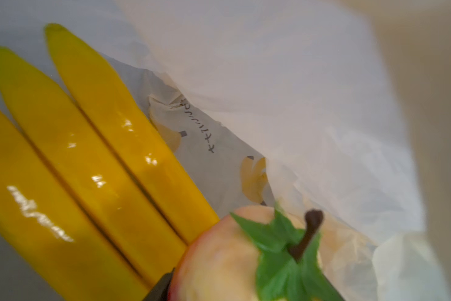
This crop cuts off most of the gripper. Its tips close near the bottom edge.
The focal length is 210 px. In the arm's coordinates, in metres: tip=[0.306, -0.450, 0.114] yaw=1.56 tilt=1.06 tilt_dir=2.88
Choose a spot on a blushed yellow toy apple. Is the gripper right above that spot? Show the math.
Blushed yellow toy apple: at (219, 272)
Spot straight below the gripper: (235, 286)
Gap right in the image ≈ -0.017 m
Gap up in the image ≈ 0.003 m
Image right, in the arm's axes = (cos(yaw), sin(yaw)) = (cos(1.56), sin(1.56)) = (0.011, 1.000)
Image up, in the arm's axes = (-sin(yaw), cos(yaw)) = (-1.000, 0.011)
Move = gap right × image right + gap up × image up = -0.017 × (0.011, 1.000) + 0.003 × (-1.000, 0.011) = (-0.003, -0.017) m
Target = tip + move = (0.306, -0.450) + (-0.003, -0.017) = (0.303, -0.467) m
Distance to move = √((-0.003)² + (-0.017)²) = 0.017 m
Lined up (within 0.02 m)? 0.017 < 0.02, so yes
